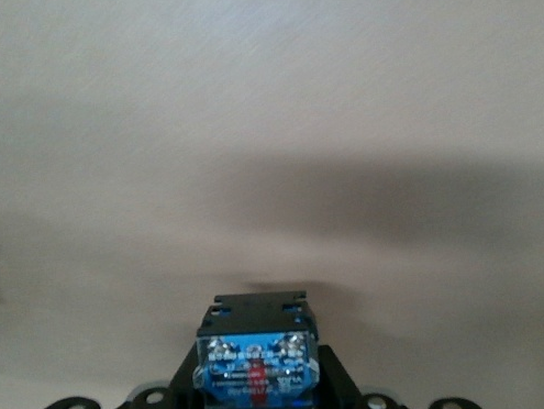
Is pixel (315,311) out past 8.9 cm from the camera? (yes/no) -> yes
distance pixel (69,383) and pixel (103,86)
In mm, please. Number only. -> 132
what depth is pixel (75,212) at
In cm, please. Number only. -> 17.5
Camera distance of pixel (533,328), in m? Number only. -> 0.161
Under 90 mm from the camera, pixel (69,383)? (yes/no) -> no
